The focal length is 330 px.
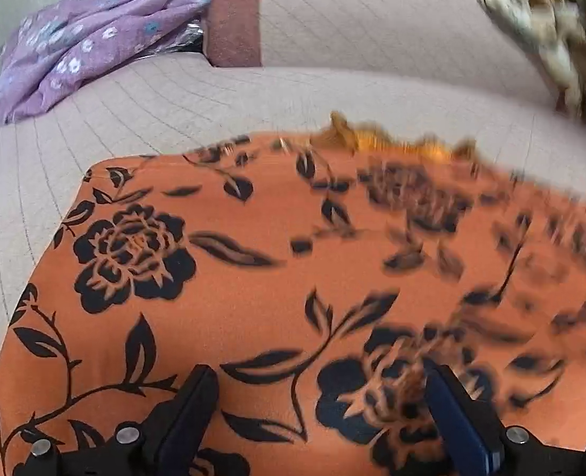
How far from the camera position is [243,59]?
496 millimetres

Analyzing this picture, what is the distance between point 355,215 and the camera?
187 millimetres

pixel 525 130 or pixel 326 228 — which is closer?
pixel 326 228

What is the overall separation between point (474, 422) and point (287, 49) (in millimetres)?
560

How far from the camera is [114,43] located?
41.2 cm

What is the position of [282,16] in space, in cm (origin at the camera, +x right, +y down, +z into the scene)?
(-2.5, -37.1, 45.5)

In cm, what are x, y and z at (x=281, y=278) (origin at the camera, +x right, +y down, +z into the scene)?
(-0.6, 1.9, 15.3)

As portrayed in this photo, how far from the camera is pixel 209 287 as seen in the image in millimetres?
147

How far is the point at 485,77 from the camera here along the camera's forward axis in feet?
1.627

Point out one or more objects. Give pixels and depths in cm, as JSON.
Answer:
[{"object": "purple flowered garment", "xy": [92, 50], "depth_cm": 39.7}]

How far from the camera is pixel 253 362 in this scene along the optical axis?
0.122m

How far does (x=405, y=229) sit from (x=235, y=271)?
9.8 cm

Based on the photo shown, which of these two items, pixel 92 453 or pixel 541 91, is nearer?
pixel 92 453

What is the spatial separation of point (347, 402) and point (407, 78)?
1.729 feet

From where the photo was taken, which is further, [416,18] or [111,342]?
[416,18]

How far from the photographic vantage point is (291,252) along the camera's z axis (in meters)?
0.165

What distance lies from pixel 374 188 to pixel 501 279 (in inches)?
3.87

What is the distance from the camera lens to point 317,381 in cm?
11.7
